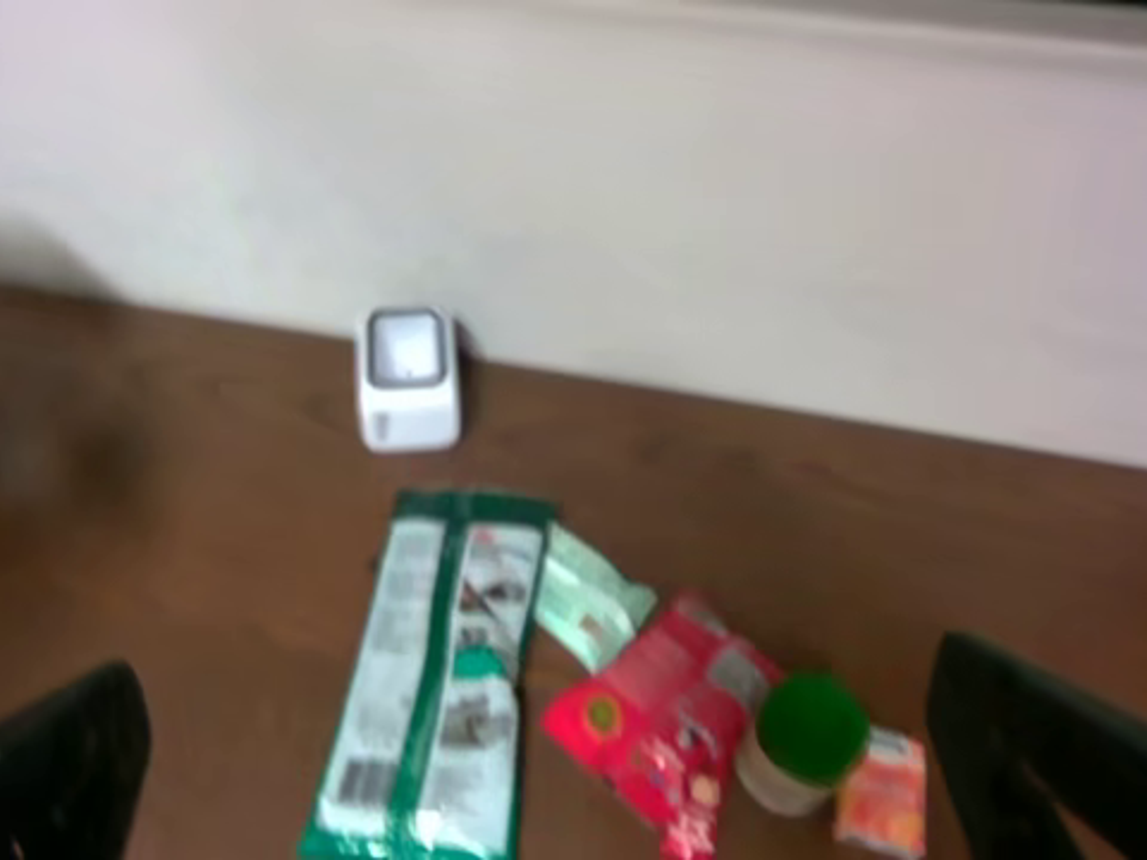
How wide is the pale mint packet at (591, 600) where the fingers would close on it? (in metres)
0.085 meters
